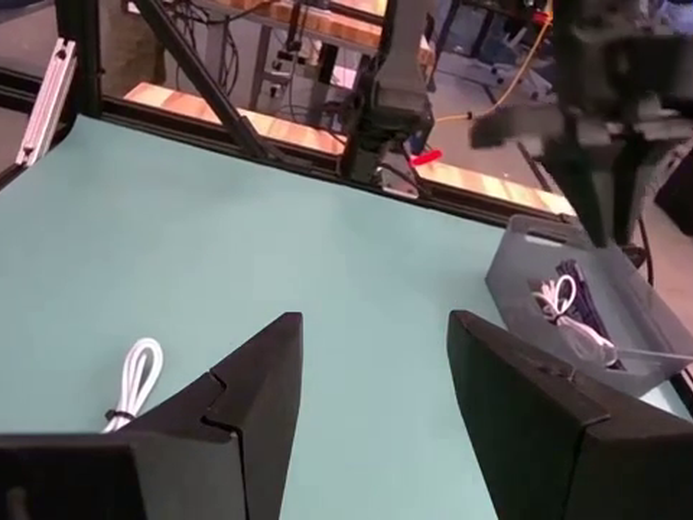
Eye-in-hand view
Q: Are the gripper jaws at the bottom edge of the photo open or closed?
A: They are open.
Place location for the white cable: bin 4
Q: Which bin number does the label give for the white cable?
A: The label says the white cable should go in bin 4.
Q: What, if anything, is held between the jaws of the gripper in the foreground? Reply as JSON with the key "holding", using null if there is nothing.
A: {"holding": null}
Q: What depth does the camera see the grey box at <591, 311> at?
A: 519 mm.
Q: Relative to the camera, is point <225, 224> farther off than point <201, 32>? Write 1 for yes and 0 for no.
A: 0
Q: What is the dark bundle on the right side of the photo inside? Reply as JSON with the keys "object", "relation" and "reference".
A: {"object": "dark bundle", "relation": "in", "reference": "grey bin"}
